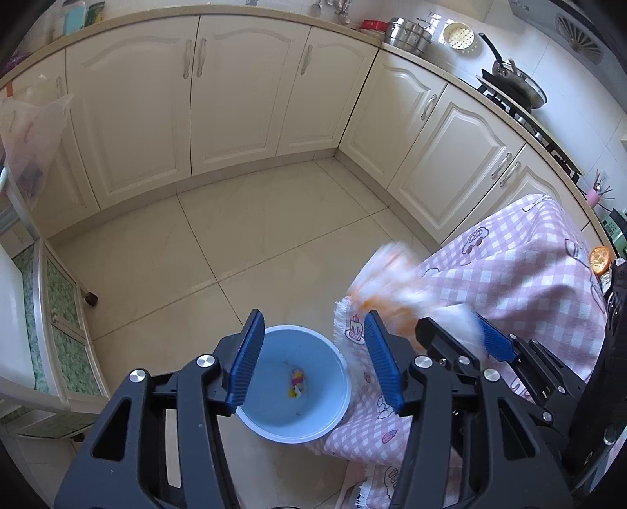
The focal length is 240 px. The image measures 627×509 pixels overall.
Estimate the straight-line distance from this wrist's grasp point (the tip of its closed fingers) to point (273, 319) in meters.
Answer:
0.67

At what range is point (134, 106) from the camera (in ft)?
1.65

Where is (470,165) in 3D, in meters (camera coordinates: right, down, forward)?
(0.663, -0.376, 0.817)

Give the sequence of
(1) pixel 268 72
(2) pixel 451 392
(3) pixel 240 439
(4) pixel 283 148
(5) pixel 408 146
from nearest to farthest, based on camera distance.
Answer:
(2) pixel 451 392 < (3) pixel 240 439 < (1) pixel 268 72 < (5) pixel 408 146 < (4) pixel 283 148

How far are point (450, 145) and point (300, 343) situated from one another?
0.97 m

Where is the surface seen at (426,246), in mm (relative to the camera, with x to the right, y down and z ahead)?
(591, -44, 1168)

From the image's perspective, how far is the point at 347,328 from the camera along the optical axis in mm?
413

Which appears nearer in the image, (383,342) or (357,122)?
(383,342)

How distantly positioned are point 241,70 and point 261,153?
0.45 m

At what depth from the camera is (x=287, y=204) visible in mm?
1074

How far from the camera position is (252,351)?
0.307 feet

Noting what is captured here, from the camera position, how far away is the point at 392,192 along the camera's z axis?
1.22m

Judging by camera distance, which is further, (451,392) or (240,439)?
(240,439)

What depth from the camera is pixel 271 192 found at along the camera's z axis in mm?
1093

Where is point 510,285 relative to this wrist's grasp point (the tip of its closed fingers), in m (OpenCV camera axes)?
(0.192, -0.005, 0.047)

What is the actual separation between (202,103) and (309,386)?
991 mm

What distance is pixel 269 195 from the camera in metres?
1.07

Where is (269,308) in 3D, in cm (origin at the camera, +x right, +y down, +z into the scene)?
(-14.7, 17.8, 77.8)

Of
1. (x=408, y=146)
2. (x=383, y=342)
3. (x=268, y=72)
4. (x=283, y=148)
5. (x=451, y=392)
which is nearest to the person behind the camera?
(x=451, y=392)

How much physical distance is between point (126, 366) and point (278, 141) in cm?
111.5

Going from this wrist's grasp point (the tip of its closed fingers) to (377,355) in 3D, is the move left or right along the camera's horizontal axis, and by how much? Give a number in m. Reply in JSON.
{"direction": "right", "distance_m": 0.027}

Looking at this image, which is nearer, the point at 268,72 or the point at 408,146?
the point at 268,72

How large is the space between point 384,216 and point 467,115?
677 millimetres

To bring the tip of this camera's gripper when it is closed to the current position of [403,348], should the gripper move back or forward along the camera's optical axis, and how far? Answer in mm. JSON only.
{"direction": "back", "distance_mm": 45}

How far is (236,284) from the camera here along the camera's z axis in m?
0.79

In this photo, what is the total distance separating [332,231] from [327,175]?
0.41 m

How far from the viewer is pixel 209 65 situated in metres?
0.56
